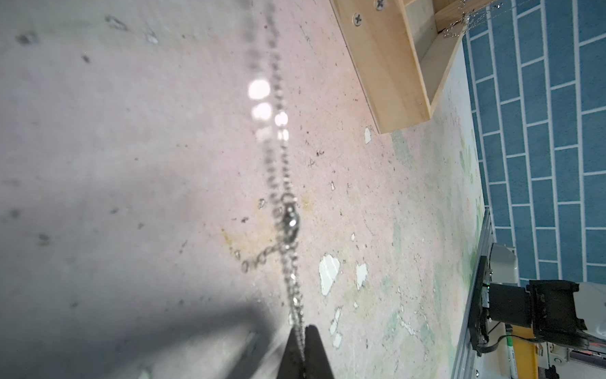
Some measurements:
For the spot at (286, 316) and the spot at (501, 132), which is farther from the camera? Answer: spot at (501, 132)
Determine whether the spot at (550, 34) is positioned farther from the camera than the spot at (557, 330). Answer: yes
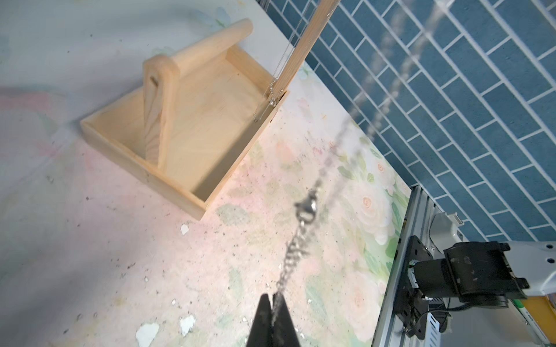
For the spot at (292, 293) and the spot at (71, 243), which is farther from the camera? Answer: spot at (292, 293)
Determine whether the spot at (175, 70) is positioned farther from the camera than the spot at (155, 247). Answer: no
